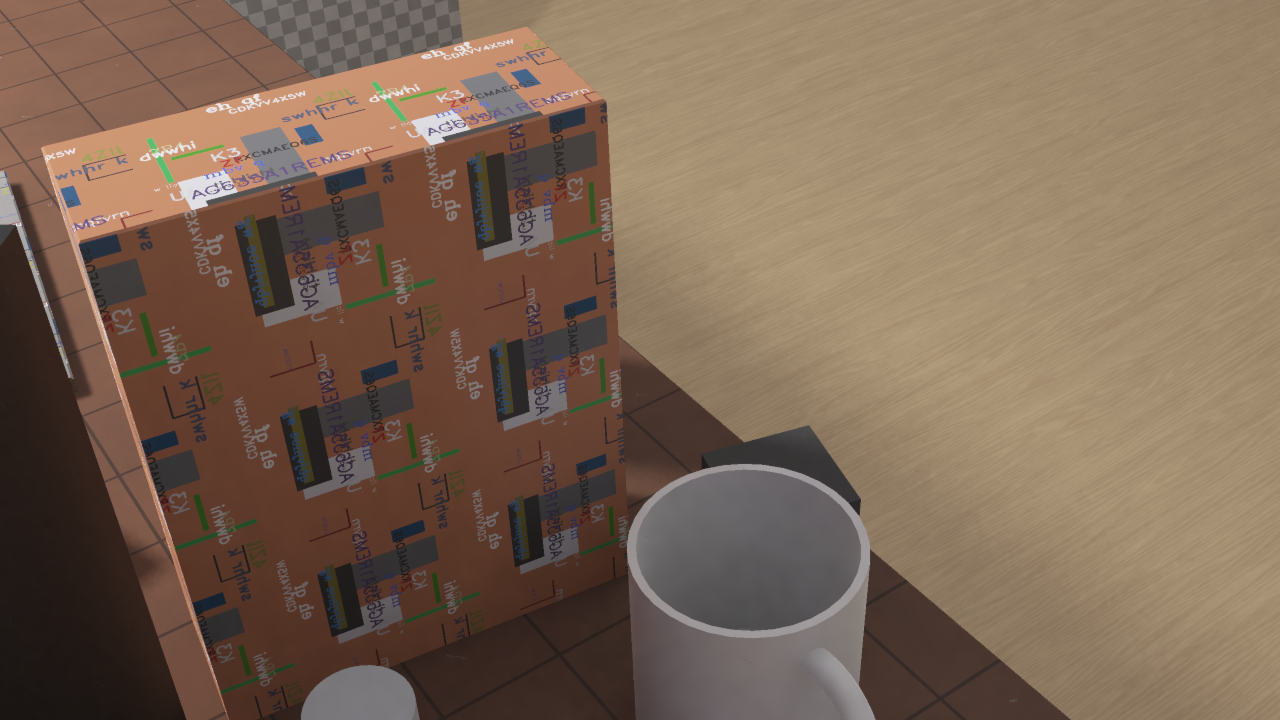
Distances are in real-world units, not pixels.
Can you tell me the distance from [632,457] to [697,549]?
0.122 meters

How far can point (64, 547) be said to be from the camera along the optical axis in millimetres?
446

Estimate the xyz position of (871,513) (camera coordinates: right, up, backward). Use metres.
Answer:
(0.266, -0.177, -1.712)

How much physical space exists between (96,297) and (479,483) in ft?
0.524

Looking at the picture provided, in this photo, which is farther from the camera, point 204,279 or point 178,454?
point 178,454

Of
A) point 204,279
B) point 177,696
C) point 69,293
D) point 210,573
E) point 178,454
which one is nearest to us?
point 204,279

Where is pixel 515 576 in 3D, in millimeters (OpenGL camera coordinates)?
(-48, -83, -572)

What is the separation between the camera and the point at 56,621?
1.451 ft

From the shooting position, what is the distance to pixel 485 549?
55.6 cm

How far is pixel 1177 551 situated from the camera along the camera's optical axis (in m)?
1.649

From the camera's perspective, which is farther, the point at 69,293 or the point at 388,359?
the point at 69,293

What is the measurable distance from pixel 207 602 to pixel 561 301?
6.24 inches

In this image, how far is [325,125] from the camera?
1.517 ft

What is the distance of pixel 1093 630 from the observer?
156.4 centimetres

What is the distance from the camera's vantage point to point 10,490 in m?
0.413

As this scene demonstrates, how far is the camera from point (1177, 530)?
1675mm

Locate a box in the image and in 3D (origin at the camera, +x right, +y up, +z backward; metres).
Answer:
(365, 353), at (-0.089, 0.002, -0.481)

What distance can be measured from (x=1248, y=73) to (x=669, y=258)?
1110 millimetres
